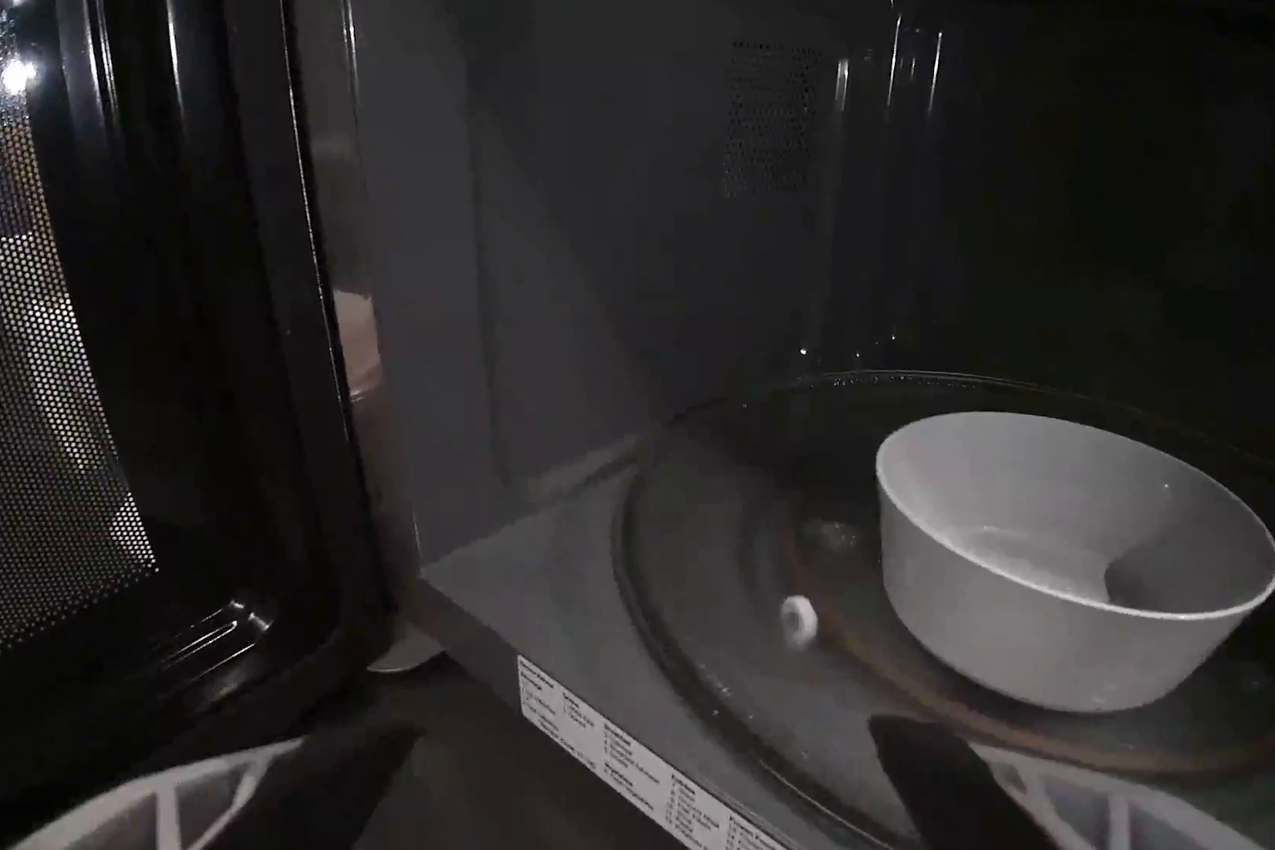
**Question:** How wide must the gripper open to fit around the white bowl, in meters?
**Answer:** 0.097

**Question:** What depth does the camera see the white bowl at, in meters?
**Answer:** 0.261

